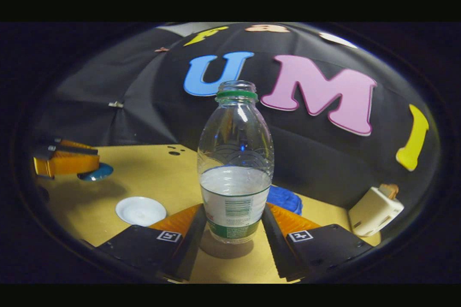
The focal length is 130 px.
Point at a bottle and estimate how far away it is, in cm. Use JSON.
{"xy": [236, 143], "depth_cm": 8.9}
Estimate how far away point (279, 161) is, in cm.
45.6
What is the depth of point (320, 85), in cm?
26.6
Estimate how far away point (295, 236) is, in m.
0.067
